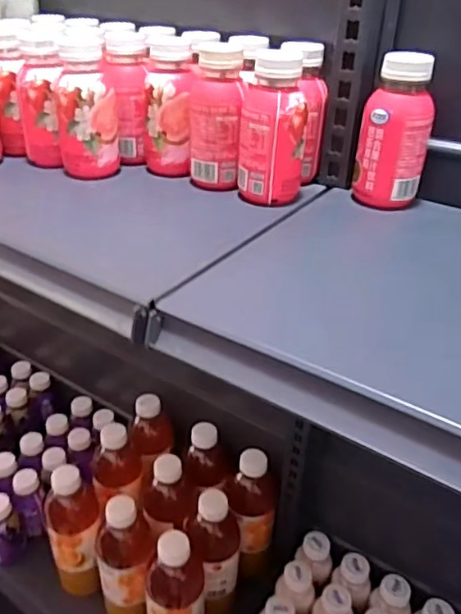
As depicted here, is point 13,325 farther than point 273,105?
Yes

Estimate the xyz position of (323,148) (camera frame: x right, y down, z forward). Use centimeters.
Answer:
(9.1, -15.7, 55.5)

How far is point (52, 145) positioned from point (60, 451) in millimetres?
588

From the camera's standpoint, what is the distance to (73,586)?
0.866m

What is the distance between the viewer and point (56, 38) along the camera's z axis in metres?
0.545

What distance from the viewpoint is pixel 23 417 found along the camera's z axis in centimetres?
110.6

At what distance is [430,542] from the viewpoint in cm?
81.7

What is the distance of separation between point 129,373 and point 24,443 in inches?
8.85

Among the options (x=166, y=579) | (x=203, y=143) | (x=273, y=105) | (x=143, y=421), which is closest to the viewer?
(x=273, y=105)

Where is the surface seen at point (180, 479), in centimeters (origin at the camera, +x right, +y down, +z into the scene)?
(-7.5, 25.5, 81.1)

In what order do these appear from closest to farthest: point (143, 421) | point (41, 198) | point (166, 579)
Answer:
point (41, 198), point (166, 579), point (143, 421)

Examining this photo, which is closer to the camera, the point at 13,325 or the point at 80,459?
the point at 80,459

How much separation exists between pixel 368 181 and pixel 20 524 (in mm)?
789

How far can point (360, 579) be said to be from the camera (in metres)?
0.814

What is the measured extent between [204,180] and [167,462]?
443 millimetres

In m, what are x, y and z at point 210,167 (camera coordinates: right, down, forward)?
(-0.020, -0.135, 0.539)

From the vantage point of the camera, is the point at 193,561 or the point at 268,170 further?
the point at 193,561

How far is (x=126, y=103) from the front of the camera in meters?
0.573

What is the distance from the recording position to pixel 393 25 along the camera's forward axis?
1.643 feet

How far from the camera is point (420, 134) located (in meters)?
0.488

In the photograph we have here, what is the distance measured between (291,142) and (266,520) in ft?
2.015

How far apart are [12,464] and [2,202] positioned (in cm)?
51.9

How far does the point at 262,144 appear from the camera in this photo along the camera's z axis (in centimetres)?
48.6
